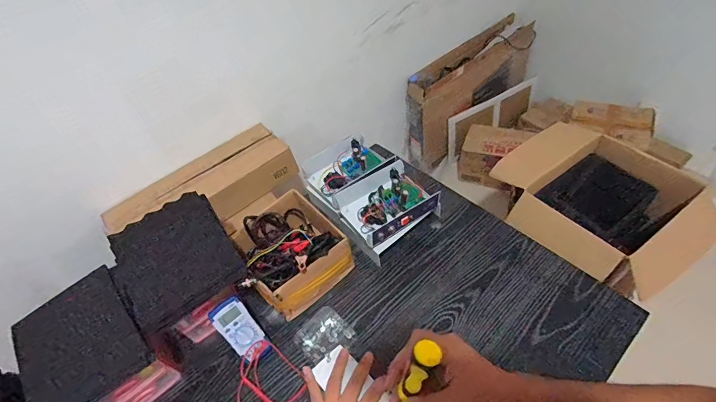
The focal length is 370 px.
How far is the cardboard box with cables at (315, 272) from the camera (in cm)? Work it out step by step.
Edge pixels: (249, 204), (324, 294)
True size: about 26.8 cm
Size in pixels = sqrt((324 - 249)^2 + (294 - 204)^2) = 117 px
Distance from the camera = focal length * true size / size in pixels = 370 * 26.8 / 117 = 84.8 cm
